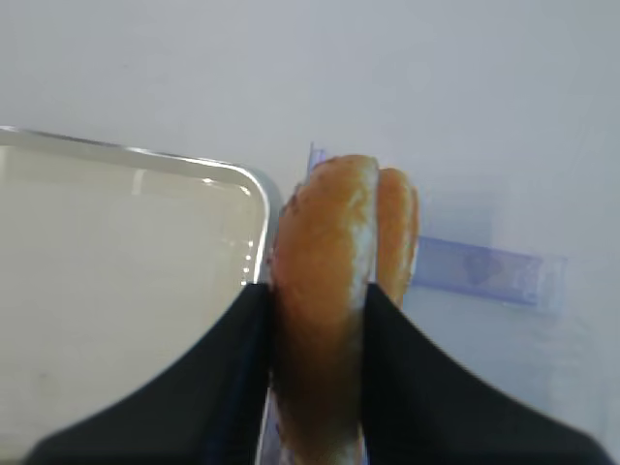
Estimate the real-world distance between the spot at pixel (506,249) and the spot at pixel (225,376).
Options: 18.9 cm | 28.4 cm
28.4 cm
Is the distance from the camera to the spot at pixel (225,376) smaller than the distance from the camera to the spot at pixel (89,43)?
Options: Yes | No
Yes
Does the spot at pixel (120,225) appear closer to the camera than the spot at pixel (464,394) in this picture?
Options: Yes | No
No
